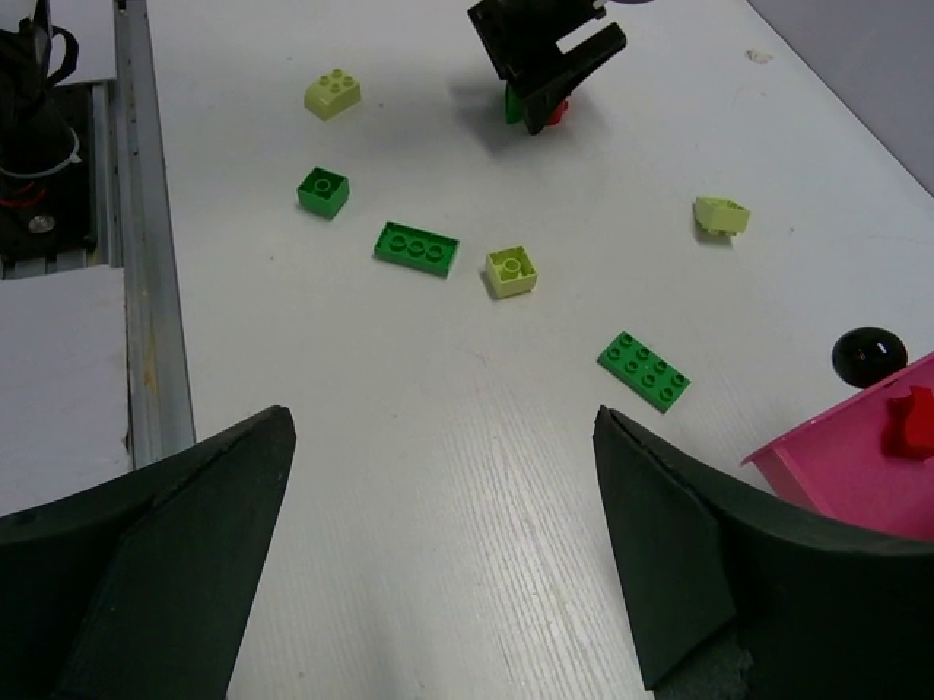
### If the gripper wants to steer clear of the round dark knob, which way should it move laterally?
Left

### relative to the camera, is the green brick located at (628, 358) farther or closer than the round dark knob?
Farther

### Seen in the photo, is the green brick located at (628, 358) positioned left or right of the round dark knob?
Left

